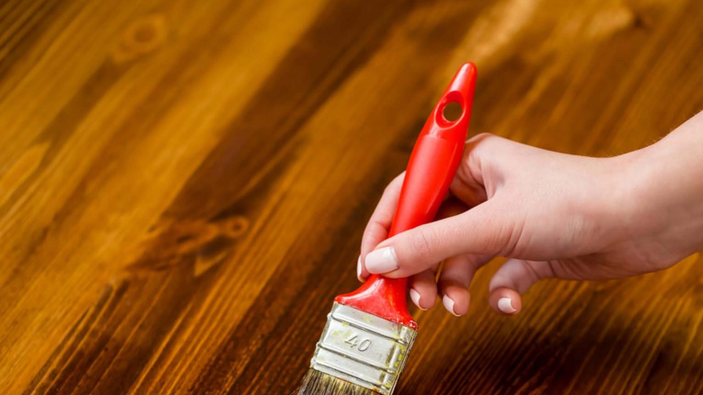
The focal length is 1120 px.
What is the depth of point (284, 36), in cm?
65.3
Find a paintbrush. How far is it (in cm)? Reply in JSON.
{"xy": [371, 321], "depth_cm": 51.1}
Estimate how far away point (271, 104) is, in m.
0.628
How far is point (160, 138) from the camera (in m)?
0.611
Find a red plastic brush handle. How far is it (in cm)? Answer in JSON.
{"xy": [421, 191], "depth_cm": 51.7}
